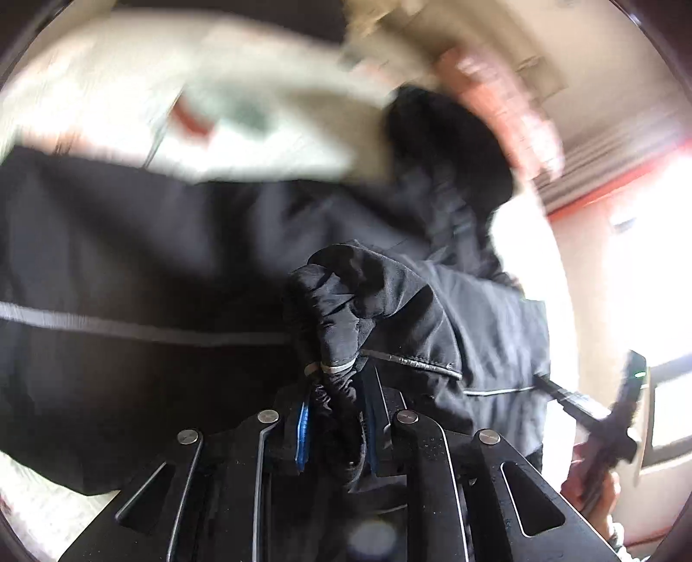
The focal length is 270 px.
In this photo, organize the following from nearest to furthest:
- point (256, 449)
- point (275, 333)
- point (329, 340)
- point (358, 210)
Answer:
point (256, 449) → point (329, 340) → point (275, 333) → point (358, 210)

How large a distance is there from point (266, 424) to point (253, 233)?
4.92 inches

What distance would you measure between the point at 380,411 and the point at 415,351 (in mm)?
61

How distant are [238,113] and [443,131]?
25.8 cm

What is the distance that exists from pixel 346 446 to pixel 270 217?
14.8 cm

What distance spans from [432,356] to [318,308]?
0.08 m

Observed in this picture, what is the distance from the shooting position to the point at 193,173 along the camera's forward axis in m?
0.17

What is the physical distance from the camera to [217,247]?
0.15 meters

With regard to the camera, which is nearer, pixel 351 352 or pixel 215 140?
pixel 351 352

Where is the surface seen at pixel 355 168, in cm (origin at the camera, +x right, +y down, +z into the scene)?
(1.4, -14.0, 27.6)

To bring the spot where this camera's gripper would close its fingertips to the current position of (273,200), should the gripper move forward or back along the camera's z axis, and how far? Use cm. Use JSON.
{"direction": "forward", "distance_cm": 5.1}

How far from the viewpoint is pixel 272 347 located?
155 mm

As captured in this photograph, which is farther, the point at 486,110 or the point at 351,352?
the point at 486,110

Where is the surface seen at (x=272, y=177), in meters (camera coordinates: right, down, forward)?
(-0.062, -0.102, 0.213)

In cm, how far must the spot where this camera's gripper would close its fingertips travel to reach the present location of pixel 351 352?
3.0

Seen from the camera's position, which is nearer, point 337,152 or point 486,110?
point 337,152

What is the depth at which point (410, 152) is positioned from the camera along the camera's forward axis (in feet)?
0.98

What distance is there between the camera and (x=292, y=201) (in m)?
0.19

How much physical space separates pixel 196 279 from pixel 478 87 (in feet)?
3.71

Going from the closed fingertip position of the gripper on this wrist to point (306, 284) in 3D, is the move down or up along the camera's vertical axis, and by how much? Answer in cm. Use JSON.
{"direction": "up", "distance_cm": 3.9}

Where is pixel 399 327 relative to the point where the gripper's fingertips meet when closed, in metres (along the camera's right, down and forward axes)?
(0.030, -0.017, 0.008)

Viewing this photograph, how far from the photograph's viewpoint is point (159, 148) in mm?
161

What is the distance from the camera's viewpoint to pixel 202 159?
18.2cm

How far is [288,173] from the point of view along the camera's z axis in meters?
0.23

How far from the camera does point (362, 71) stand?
40.6 centimetres

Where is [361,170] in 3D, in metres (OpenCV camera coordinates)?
(0.021, -0.139, 0.279)

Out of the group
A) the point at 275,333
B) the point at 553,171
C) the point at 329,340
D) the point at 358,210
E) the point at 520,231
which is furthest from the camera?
the point at 553,171
